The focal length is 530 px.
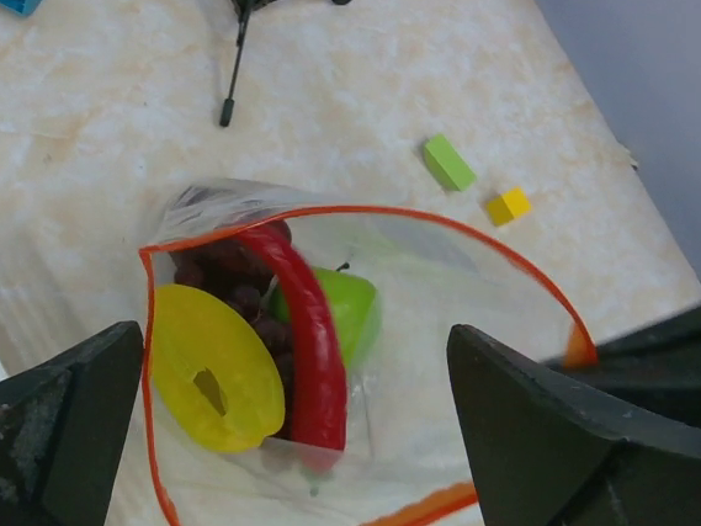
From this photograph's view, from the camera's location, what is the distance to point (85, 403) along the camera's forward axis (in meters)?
0.105

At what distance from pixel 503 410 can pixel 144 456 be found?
0.300 metres

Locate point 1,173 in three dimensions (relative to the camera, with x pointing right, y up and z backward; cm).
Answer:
(-24.5, 6.4, -34.8)

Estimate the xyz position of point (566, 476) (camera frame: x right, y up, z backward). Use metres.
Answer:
(0.034, -0.034, -0.088)

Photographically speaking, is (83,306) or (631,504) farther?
(83,306)

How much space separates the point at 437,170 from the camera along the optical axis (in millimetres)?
497

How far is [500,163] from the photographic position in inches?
21.37

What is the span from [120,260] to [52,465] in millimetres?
301

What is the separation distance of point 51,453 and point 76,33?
41.0cm

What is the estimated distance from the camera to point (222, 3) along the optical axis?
0.462m

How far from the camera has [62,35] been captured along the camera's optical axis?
0.393 metres

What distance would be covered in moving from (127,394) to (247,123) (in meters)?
0.344

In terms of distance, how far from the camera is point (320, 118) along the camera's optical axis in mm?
470

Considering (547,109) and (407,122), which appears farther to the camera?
(547,109)

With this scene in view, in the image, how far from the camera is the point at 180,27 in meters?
0.438

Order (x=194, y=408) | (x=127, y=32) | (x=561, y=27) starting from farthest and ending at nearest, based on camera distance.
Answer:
(x=561, y=27) → (x=127, y=32) → (x=194, y=408)

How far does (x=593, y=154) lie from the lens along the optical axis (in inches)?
23.71
